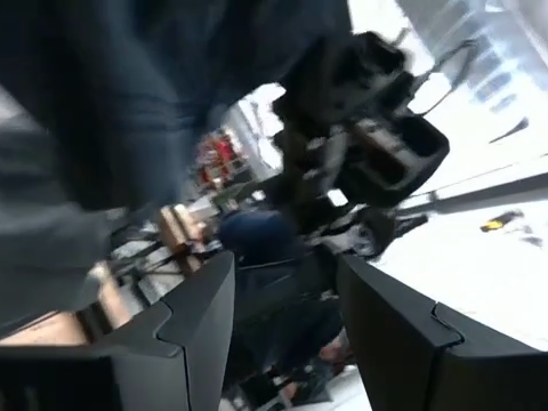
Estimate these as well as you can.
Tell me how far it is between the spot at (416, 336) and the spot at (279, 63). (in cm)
Around 18.4 centimetres.
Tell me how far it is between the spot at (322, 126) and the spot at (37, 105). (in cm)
Around 16.2 centimetres.
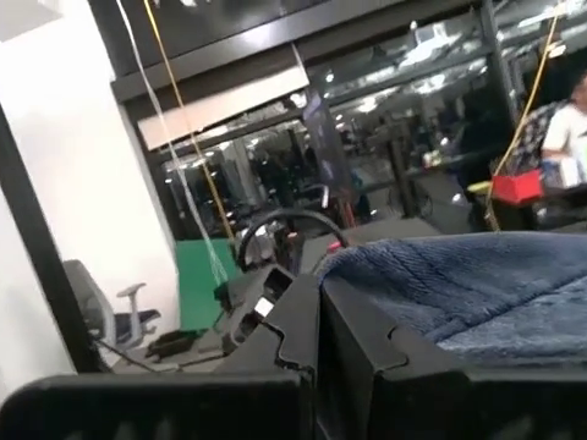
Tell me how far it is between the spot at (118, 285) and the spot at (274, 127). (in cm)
Around 200.1 centimetres.
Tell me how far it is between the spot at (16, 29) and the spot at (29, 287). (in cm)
Around 222.8 centimetres.
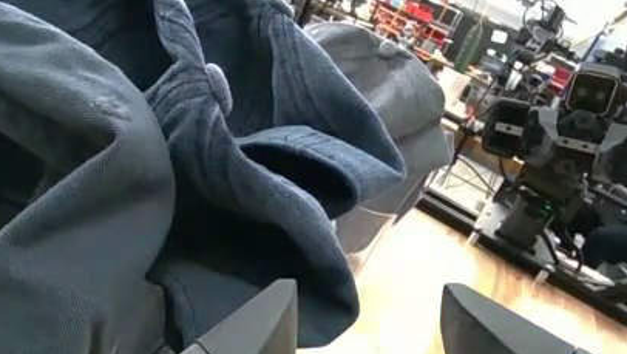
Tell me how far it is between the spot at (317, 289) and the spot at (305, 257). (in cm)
Around 1.3 centimetres.
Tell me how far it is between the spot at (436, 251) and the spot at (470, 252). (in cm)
Around 7.1 centimetres.
